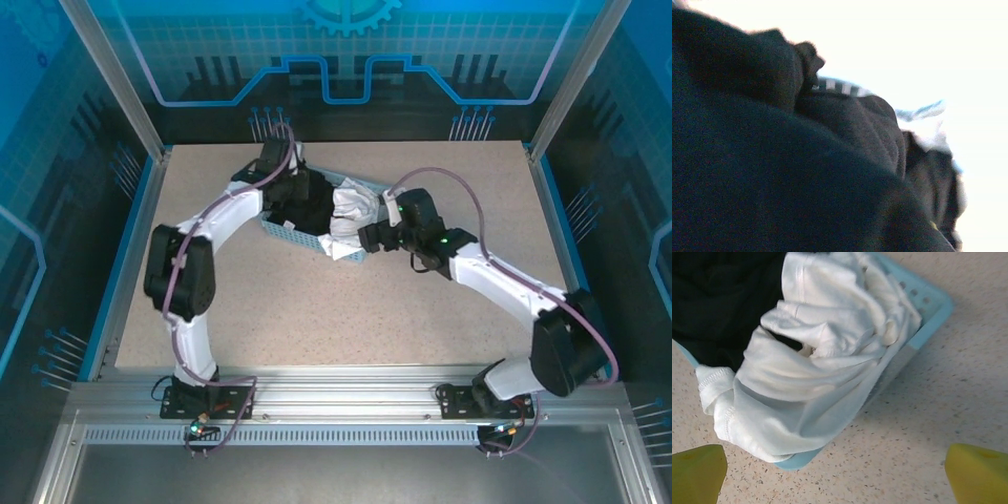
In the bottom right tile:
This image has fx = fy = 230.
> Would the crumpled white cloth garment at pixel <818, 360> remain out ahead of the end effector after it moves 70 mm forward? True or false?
True
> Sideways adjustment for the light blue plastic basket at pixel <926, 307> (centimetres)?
Right 9.4 cm
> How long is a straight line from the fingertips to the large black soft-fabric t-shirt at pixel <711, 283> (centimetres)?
20.3 cm
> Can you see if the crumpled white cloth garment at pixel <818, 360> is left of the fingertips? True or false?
True
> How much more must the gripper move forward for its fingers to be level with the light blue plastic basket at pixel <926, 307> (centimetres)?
17.0 cm
